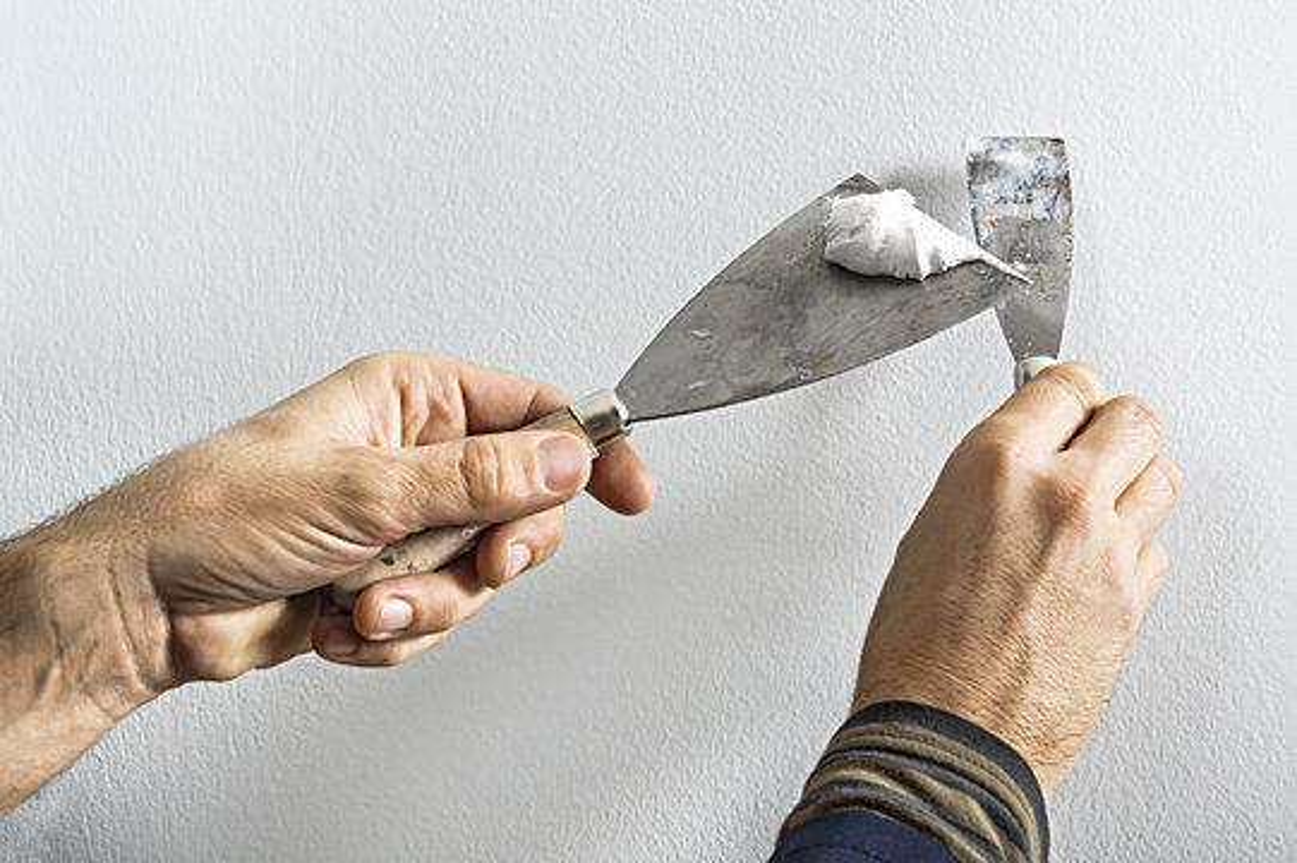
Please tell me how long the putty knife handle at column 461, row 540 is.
10.7 cm

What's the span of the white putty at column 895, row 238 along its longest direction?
6.3 cm

